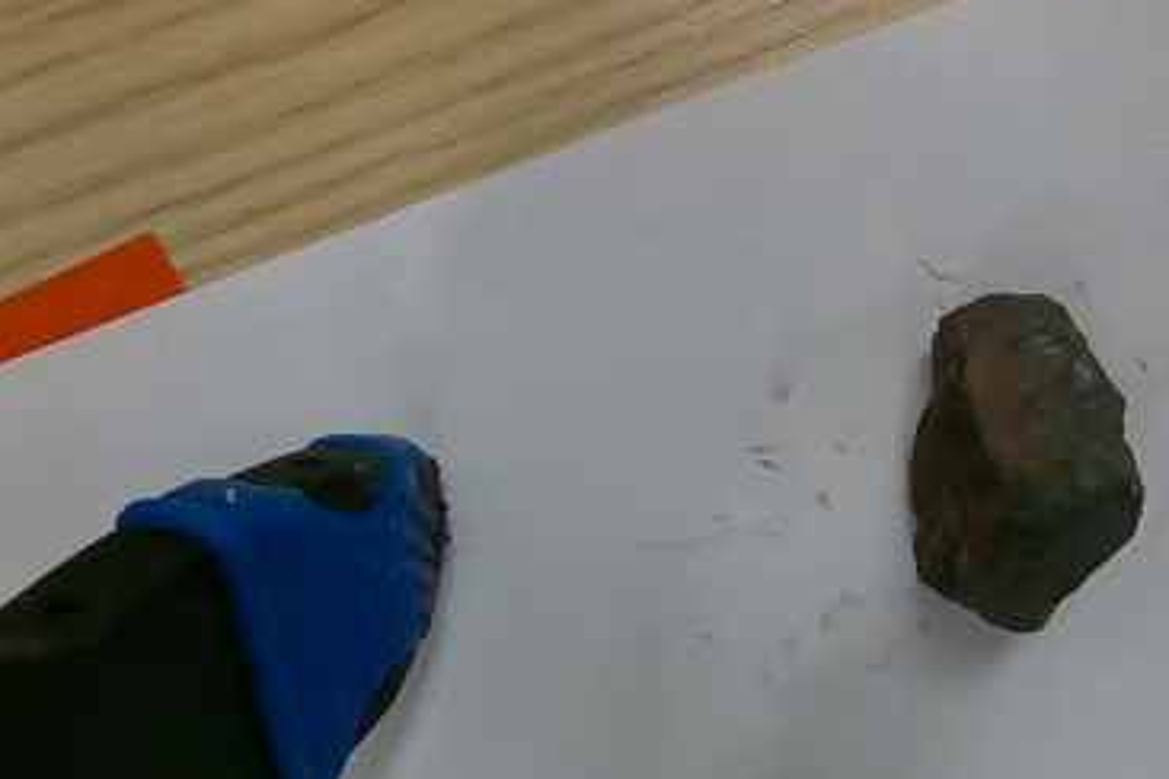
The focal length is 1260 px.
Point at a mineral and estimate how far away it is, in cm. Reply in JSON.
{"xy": [1020, 464], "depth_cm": 10.2}
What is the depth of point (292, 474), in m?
0.102
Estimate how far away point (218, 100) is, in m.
0.112
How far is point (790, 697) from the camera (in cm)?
12.2
